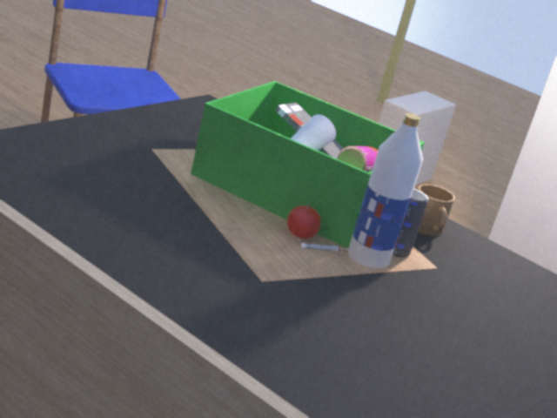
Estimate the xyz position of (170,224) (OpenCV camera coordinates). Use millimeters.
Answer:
(-213, 30, 1810)

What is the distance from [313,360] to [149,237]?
0.433 metres

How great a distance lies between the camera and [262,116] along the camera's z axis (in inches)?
87.38

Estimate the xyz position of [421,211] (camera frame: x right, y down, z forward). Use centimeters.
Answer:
(29.0, 0.4, 186.5)

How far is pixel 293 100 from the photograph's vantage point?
86.51 inches

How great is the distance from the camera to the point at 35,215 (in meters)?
1.719

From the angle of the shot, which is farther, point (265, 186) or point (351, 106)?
point (351, 106)

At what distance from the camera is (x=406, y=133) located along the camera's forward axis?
174.5 centimetres

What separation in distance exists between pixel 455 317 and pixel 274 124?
73.3cm

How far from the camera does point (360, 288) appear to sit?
1.755m

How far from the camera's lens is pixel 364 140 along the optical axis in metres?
2.134

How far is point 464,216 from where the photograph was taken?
4185 mm

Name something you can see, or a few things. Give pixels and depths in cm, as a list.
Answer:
- can (411,225): 187.3 cm
- pencil (321,247): 185.2 cm

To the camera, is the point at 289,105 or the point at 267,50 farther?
the point at 267,50

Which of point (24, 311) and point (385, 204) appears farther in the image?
point (385, 204)

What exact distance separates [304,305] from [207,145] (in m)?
0.503

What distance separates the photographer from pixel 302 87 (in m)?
5.338

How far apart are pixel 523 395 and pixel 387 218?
0.431 metres
